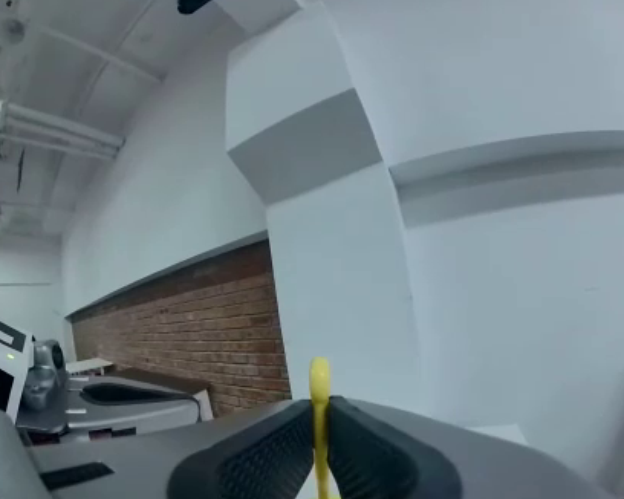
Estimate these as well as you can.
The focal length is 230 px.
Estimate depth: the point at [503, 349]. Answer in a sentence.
The point at [503, 349] lies at roughly 498 millimeters from the camera.
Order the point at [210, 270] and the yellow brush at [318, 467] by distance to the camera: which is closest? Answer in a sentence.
Of the two, the point at [210, 270] and the yellow brush at [318, 467], the one nearest the camera is the yellow brush at [318, 467].
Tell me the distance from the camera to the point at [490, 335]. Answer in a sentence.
The distance between the lens and the point at [490, 335] is 525 millimeters.
